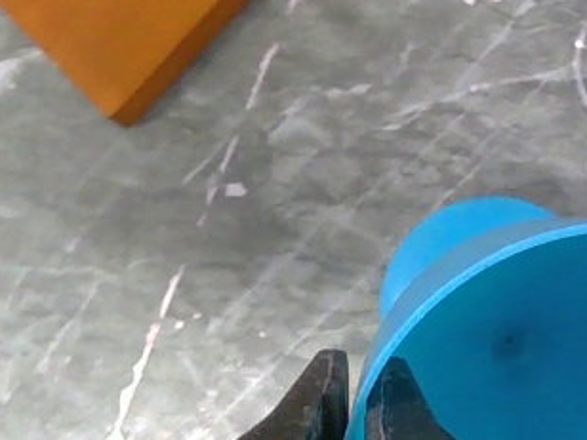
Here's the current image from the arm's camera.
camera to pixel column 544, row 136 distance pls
0.314 meters.
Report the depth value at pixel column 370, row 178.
0.331 meters.
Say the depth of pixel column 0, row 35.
0.385 meters.
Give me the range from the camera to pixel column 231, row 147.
0.349 meters.
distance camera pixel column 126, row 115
0.349 meters.
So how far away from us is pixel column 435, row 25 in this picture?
0.332 meters.
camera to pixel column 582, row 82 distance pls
0.313 meters.
